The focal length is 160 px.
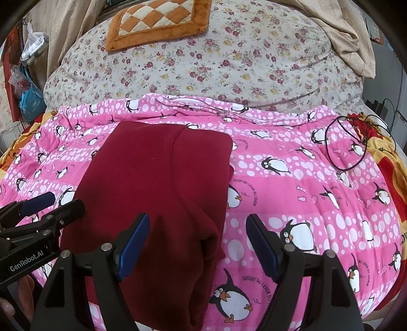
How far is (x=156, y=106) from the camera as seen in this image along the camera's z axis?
424 millimetres

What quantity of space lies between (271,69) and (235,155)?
1.216 feet

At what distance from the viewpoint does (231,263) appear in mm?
145

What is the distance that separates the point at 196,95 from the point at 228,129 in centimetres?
14.4

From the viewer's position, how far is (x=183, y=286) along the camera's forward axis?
0.097m

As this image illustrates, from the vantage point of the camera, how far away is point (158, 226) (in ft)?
0.417

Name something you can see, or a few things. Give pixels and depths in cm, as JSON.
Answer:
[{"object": "dark red garment", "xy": [157, 183], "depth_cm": 15.5}]

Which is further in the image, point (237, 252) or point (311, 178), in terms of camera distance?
point (311, 178)

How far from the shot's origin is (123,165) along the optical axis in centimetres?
18.0

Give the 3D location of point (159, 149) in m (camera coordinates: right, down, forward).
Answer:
(-0.048, -0.031, 0.193)

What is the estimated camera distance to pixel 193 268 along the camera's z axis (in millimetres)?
104

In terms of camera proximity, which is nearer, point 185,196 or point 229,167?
point 185,196

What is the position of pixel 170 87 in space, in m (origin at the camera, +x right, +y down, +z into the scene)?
(-0.079, -0.265, 0.422)

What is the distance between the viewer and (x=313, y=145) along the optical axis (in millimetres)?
310

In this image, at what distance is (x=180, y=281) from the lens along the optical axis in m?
0.099

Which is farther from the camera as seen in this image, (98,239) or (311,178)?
(311,178)

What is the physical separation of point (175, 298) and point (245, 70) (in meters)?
0.538

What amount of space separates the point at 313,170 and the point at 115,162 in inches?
13.22
